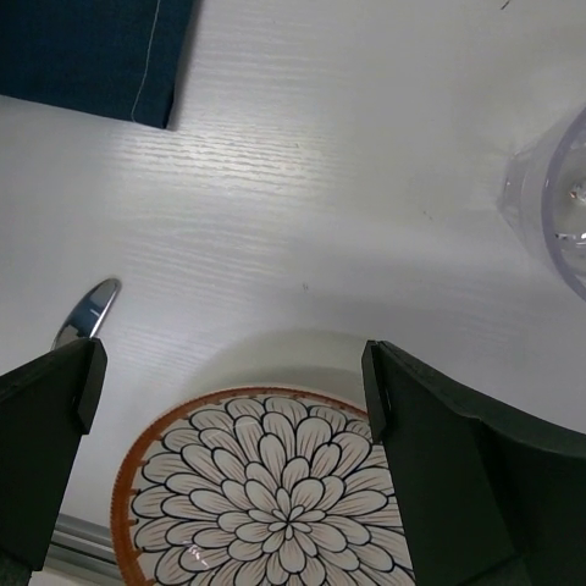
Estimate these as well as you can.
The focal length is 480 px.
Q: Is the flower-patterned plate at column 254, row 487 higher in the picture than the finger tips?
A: no
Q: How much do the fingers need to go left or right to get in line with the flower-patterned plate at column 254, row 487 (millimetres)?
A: right 8 millimetres
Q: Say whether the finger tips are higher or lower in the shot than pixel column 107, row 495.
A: higher
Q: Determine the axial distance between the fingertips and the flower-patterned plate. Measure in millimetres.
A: 13 millimetres
